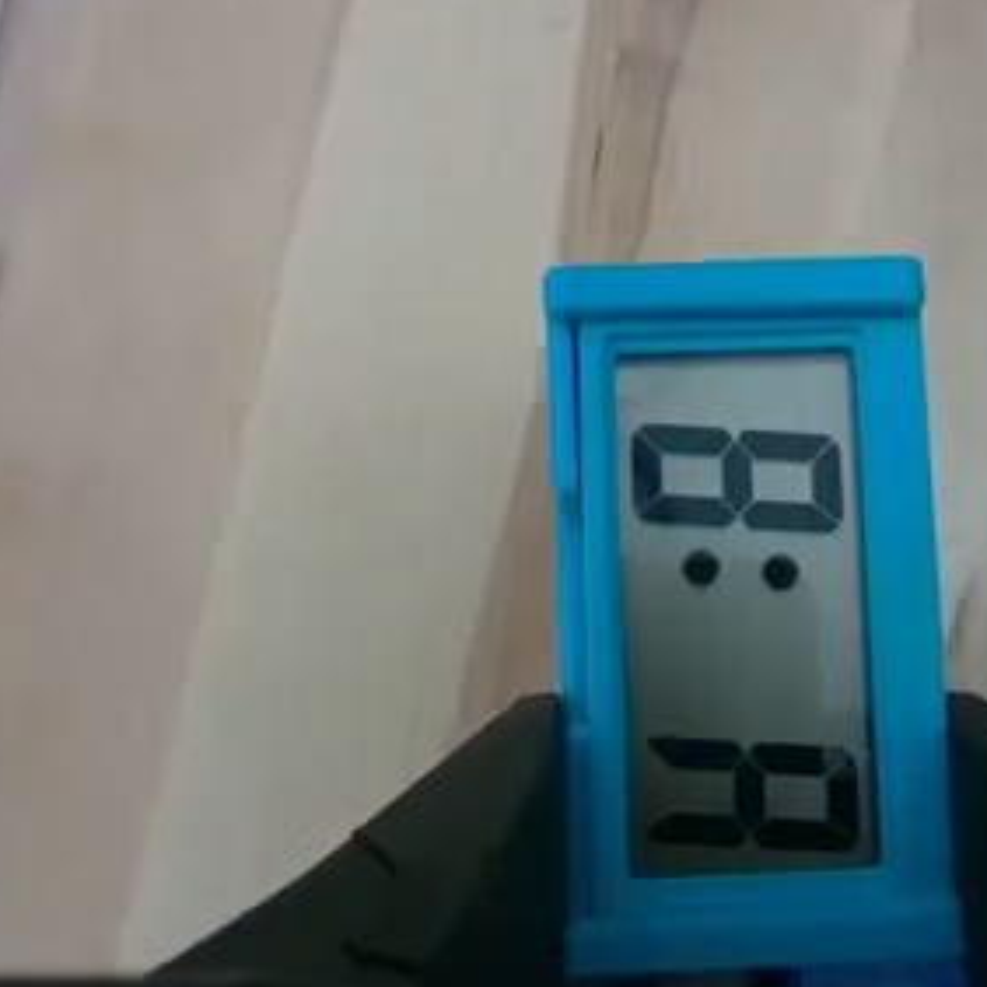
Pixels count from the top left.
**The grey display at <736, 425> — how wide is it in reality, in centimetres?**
Approximately 2.0 centimetres.

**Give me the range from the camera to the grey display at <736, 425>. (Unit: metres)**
Approximately 0.096 metres.

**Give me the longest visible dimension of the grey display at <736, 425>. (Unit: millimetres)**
Approximately 42 millimetres.

